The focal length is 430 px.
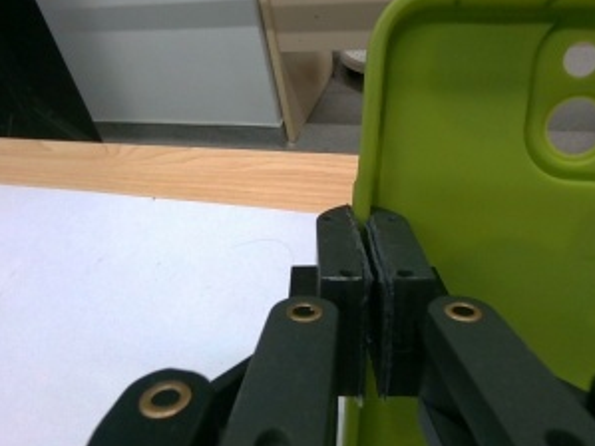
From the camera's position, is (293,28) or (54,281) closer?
(54,281)

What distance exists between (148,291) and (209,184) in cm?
12.7

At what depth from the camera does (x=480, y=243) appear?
4.25 inches

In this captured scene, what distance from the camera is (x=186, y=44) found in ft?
4.491

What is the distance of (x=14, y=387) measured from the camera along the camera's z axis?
0.702ft

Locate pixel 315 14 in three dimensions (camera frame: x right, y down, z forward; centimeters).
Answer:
(5.2, -59.1, 121.5)

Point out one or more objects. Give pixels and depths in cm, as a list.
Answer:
- green phone case (538, 208): 10.2 cm

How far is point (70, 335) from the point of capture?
0.232 m

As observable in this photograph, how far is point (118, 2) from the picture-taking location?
134.7 centimetres

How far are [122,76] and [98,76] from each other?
10.1 centimetres

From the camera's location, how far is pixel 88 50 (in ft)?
4.902

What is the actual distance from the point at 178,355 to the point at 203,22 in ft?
4.253

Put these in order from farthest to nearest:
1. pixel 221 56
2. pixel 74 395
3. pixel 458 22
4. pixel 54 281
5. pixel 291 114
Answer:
pixel 291 114, pixel 221 56, pixel 54 281, pixel 74 395, pixel 458 22

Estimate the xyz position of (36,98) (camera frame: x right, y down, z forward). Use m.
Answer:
(-0.791, -0.380, 1.348)

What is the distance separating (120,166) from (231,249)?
0.636 feet

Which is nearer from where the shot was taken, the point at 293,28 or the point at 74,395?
the point at 74,395

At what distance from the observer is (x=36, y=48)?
1273 mm

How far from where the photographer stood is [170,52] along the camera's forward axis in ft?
4.608
